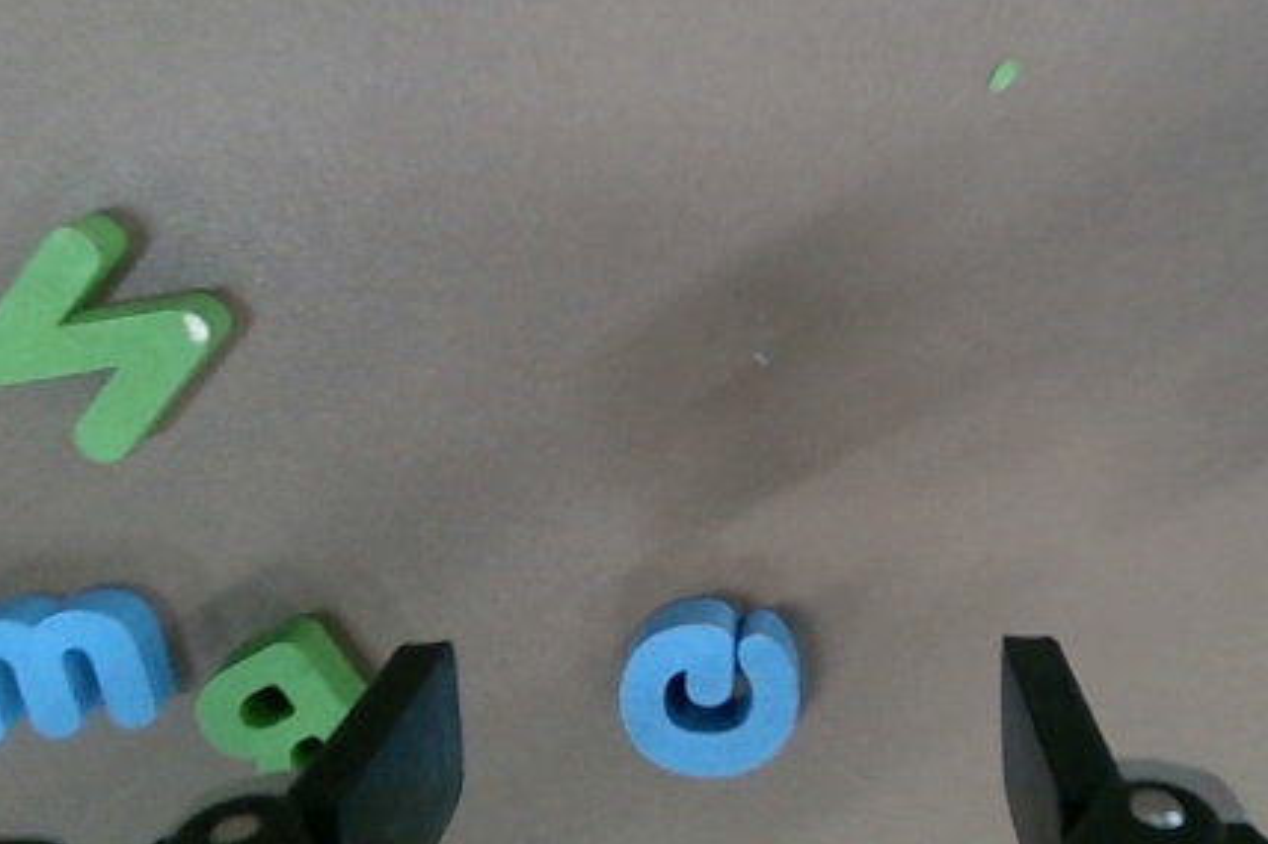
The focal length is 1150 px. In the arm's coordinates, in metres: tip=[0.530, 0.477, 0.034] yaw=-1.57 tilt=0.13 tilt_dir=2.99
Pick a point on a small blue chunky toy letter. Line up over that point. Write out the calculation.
Small blue chunky toy letter: at (715, 682)
Where the gripper would land: (743, 551)
Gap right in the image: about -0.005 m
Gap up in the image: about -0.020 m
Image right, in the arm's axes = (cos(yaw), sin(yaw)) = (cos(-1.57), sin(-1.57)) = (0.001, -1.000)
Image up, in the arm's axes = (-sin(yaw), cos(yaw)) = (1.000, 0.001)
Move = gap right * image right + gap up * image up = -0.005 * (0.001, -1.000) + (-0.020) * (1.000, 0.001) = (-0.020, 0.005) m
Target = tip + move = (0.530, 0.477) + (-0.020, 0.005) = (0.510, 0.482) m
Length of the move = sqrt((-0.020)^2 + 0.005^2) = 0.021 m
Lined up before moving (within 0.02 m)? 0.021 >= 0.02, so no
